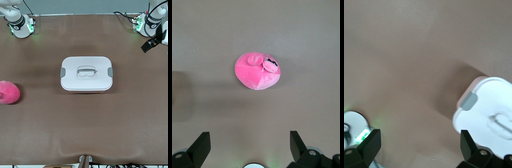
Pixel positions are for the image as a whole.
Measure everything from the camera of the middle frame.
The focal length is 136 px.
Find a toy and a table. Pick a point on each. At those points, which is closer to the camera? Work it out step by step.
Toy: pixel (257, 71), depth ≈ 48.1 cm
Table: pixel (250, 140), depth ≈ 69.4 cm
Depths: 48.1 < 69.4
Answer: toy
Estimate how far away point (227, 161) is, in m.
0.72
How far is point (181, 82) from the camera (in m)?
0.65
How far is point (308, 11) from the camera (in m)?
0.58
